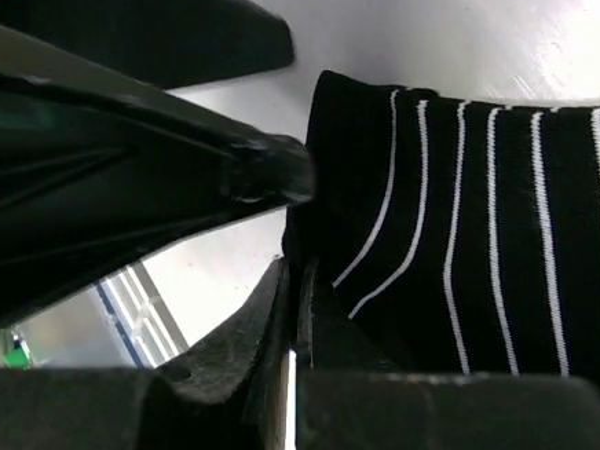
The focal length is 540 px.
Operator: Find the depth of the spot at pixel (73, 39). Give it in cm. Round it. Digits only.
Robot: 13
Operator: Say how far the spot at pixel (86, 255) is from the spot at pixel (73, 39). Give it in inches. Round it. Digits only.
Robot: 2
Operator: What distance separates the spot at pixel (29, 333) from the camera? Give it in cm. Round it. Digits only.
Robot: 71
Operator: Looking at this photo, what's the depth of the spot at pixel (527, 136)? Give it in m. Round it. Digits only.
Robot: 0.10
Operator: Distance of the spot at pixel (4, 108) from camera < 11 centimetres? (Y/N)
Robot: Y
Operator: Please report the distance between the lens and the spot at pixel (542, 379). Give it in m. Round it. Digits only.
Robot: 0.03
